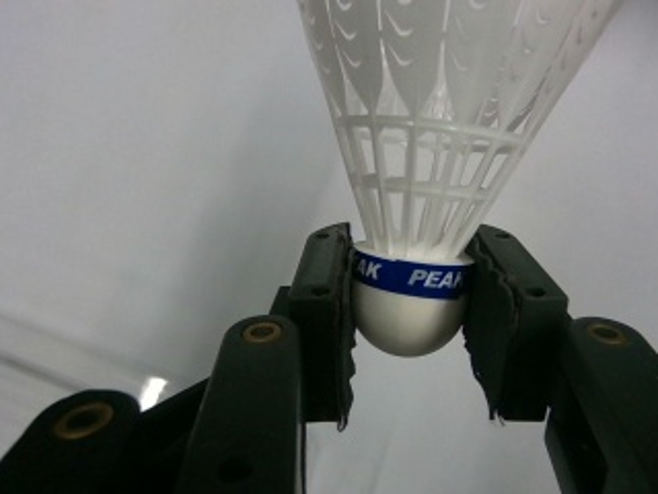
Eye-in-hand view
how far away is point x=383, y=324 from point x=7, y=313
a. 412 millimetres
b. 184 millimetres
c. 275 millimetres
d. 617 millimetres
c
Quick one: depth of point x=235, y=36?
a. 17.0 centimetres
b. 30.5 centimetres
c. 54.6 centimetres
b
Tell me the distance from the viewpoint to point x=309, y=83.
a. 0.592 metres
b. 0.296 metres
b
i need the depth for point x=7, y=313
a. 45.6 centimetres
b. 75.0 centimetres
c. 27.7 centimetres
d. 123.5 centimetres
c
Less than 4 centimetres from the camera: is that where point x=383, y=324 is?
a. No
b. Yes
a
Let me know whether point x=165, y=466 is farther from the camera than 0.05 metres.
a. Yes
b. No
a
